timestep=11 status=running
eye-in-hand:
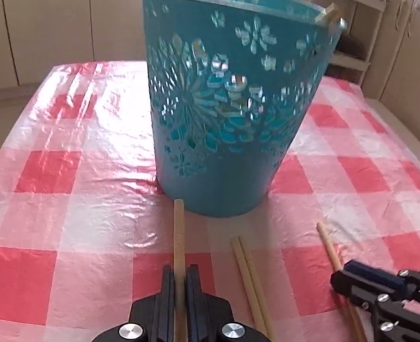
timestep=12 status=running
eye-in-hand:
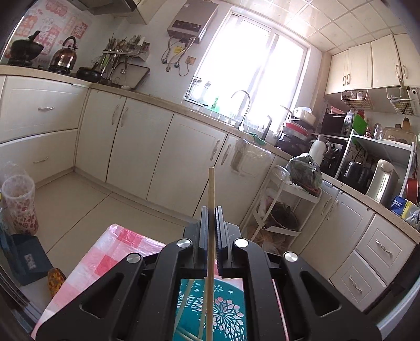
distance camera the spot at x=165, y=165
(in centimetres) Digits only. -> 105.9
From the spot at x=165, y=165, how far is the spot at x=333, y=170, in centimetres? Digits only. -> 129.7
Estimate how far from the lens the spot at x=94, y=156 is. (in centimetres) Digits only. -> 102.3
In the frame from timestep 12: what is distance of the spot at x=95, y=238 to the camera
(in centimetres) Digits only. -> 67.7
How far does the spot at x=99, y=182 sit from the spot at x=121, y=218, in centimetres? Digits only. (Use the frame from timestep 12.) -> 40.8
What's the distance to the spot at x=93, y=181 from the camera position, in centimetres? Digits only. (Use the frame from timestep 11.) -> 23.2
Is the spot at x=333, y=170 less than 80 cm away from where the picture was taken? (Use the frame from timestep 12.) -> no
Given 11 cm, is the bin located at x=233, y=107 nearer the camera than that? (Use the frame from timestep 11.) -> no
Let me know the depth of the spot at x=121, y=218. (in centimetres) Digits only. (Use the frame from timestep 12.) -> 92.8
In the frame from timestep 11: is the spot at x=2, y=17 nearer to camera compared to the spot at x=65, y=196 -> no
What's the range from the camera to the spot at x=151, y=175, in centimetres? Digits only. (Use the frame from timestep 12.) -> 107.7
